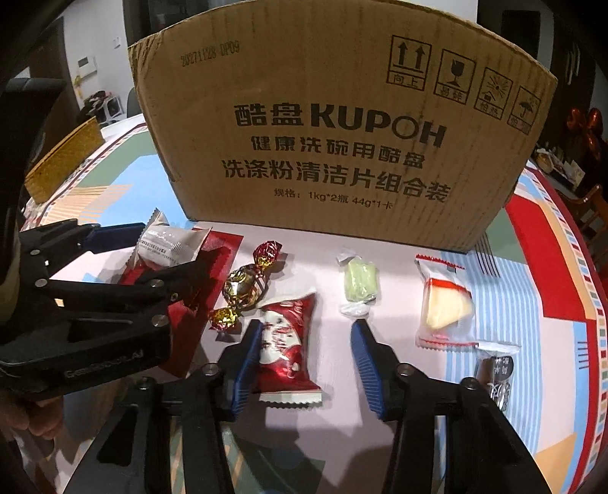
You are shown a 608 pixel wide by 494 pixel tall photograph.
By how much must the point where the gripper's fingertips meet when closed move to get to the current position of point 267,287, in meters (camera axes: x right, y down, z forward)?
(-0.025, -0.021, 0.010)

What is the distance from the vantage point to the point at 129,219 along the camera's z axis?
0.185m

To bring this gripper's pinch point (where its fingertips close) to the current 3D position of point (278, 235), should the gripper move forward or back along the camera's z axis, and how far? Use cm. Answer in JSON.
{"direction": "forward", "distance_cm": 3.3}

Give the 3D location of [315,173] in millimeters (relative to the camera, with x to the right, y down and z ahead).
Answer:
(5, -47, 121)

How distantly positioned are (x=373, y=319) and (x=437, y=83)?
0.125 metres

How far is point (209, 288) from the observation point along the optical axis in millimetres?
140

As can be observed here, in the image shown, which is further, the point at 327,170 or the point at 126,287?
the point at 327,170

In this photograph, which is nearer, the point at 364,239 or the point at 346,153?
the point at 346,153

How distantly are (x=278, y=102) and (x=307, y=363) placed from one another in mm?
128

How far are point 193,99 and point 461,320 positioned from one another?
19.2 cm

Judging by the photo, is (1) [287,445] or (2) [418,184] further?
(2) [418,184]

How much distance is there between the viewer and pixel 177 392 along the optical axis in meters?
0.063

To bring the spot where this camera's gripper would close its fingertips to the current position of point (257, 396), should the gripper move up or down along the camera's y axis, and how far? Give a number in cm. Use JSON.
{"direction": "down", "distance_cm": 3.1}

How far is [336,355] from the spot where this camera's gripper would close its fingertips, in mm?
23

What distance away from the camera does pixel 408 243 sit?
154 mm

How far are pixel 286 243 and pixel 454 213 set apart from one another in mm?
112

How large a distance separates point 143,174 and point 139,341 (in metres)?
0.272

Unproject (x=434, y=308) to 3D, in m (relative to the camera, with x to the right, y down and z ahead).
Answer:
(0.073, 0.027, 0.120)

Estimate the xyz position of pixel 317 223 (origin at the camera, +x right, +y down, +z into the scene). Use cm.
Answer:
(0.7, -2.6, 15.5)

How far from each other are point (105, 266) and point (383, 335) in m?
0.227

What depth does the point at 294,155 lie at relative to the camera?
0.113 meters

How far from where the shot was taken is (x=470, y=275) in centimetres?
14.0

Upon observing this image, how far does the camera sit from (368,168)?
0.112 m

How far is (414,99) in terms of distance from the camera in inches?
2.94

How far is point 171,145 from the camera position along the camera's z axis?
0.112m

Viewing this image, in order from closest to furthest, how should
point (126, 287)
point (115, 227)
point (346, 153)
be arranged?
point (126, 287), point (346, 153), point (115, 227)

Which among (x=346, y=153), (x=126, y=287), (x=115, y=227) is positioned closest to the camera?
(x=126, y=287)
